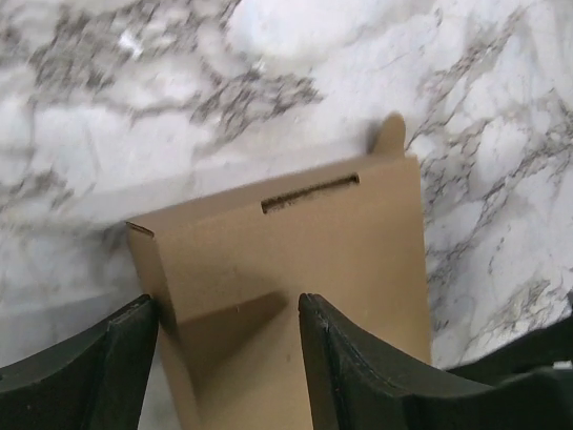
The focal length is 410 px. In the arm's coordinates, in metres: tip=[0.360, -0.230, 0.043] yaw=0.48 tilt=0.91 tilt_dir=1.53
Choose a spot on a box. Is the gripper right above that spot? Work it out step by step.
Box: at (228, 260)
Spot straight below the gripper: (227, 303)
Error right in the image ≈ -0.004 m
Error up in the image ≈ 0.017 m
Image right, in the arm's axes = (cos(yaw), sin(yaw)) = (cos(0.48), sin(0.48)) = (0.887, 0.462)
Image up, in the arm's axes = (-sin(yaw), cos(yaw)) = (-0.462, 0.887)
Move = error right · image right + error up · image up = -0.004 · (0.887, 0.462) + 0.017 · (-0.462, 0.887) = (-0.011, 0.013) m
Goal = tip + move = (0.360, -0.230) + (-0.011, 0.013) = (0.349, -0.217) m
Length of the move = √((-0.011)² + 0.013²) = 0.017 m
Lined up (within 0.02 m)? 0.017 < 0.02, so yes
